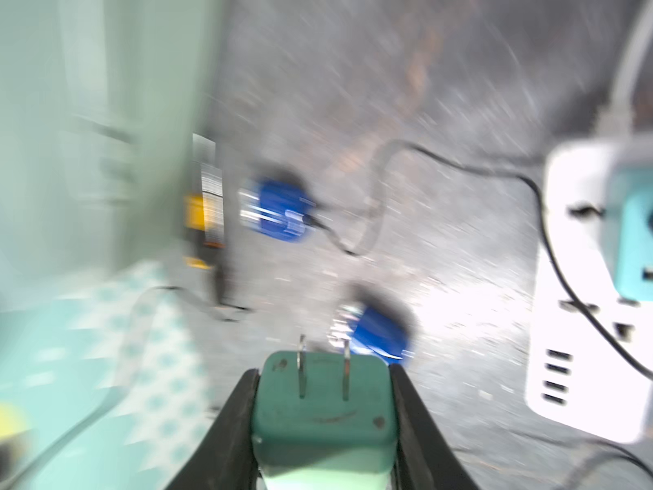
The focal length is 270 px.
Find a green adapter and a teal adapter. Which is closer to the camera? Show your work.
Green adapter: pixel (324, 415), depth ≈ 7.5 cm
Teal adapter: pixel (640, 217), depth ≈ 9.8 cm
Comparison: 7.5 < 9.8
Closer to the camera: green adapter
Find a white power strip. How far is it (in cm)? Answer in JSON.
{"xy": [585, 390], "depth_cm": 18.9}
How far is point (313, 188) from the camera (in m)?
0.281
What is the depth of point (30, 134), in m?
0.232
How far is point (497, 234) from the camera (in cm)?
19.3
